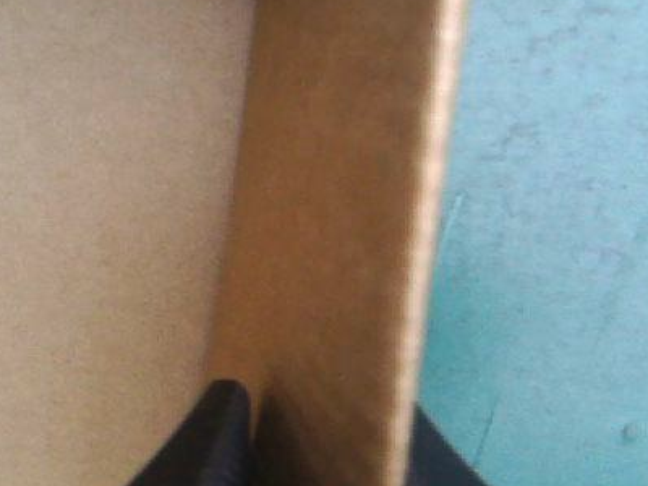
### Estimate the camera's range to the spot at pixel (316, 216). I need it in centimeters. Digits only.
11.3

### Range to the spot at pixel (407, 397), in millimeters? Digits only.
86

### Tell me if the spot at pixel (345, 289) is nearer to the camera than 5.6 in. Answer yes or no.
yes

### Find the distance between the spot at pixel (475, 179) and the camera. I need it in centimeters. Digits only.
18.7

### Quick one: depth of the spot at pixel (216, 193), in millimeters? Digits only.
177

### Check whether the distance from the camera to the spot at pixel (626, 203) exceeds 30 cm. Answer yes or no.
no

